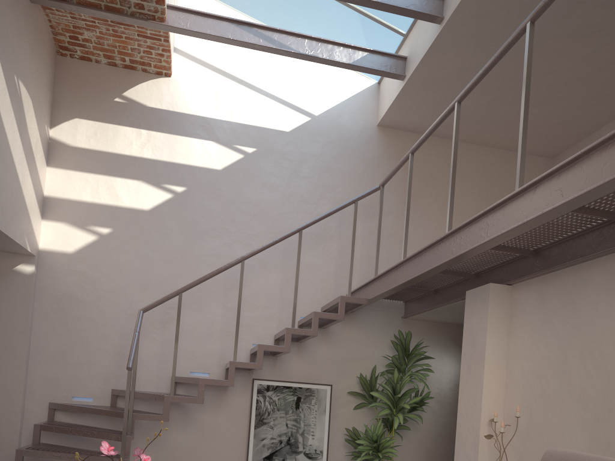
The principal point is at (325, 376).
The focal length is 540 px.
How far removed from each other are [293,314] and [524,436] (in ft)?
7.97

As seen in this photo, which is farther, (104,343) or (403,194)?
(403,194)

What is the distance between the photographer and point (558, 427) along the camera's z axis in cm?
352

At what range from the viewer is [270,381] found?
19.7ft

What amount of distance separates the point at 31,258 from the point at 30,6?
2224mm

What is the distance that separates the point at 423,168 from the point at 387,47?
135 centimetres

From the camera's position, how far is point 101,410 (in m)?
5.16

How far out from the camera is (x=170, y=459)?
19.3 ft

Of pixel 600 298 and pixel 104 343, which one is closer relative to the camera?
pixel 600 298

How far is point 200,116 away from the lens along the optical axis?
5974 mm

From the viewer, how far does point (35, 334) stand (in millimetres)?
5593

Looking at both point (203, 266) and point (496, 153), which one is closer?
point (203, 266)

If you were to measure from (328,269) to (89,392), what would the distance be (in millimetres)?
2921

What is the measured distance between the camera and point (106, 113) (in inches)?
227

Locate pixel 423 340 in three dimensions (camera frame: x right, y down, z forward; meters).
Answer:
(1.16, -0.43, 6.51)

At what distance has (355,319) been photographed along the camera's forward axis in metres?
6.33

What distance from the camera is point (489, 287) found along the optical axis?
417cm

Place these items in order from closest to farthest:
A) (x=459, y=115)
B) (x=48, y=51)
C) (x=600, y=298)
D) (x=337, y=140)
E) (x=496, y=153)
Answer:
(x=600, y=298)
(x=459, y=115)
(x=48, y=51)
(x=337, y=140)
(x=496, y=153)

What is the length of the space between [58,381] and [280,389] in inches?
90.7

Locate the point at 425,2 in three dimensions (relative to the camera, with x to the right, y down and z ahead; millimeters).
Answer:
(842, -3157, 4603)

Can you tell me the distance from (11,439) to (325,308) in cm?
348

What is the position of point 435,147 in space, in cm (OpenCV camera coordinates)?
(132, -275, 657)

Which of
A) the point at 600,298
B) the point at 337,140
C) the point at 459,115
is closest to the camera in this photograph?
the point at 600,298
